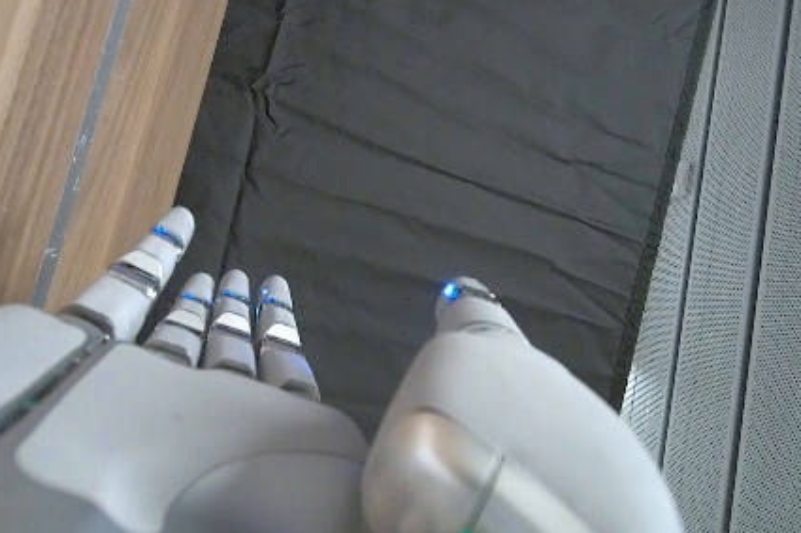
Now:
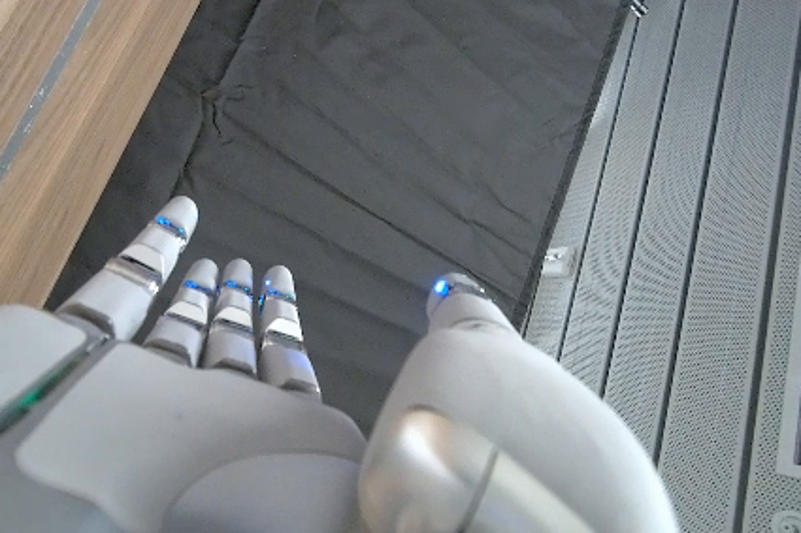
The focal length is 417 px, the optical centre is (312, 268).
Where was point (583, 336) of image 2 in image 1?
[715, 263]
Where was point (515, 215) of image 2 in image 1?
[628, 142]
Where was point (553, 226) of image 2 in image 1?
[680, 145]
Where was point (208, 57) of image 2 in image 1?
[249, 44]
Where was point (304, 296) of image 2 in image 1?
[392, 285]
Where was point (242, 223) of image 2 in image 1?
[309, 215]
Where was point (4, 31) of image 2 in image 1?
[21, 79]
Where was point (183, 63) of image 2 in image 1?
[225, 57]
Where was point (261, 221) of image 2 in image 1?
[333, 212]
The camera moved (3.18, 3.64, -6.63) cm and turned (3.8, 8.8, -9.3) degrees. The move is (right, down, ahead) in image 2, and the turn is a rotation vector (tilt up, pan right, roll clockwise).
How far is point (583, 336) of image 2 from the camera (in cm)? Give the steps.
Same point in image 1: (715, 263)
Lens distortion: small
Corrected for the turn = (715, 263) rotated by (-3.8, -8.8, 9.3) degrees = (603, 343)
Parallax in x = 603 - 583 = 20 px
Pixels from centre = 603 - 312 = 291 px
Depth = (focal length * move right - pixels from centre * move ahead) / parallax = (417 * 3.18 - 291 * (-6.63)) / 20 = (1326.06 - (-1929.33)) / 20 = 3255.39 / 20 = 162.8 cm
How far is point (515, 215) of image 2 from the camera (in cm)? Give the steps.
Same point in image 1: (628, 142)
Lens distortion: small, but non-square pixels can throw off triangulation
Depth ≈ 93.9 cm
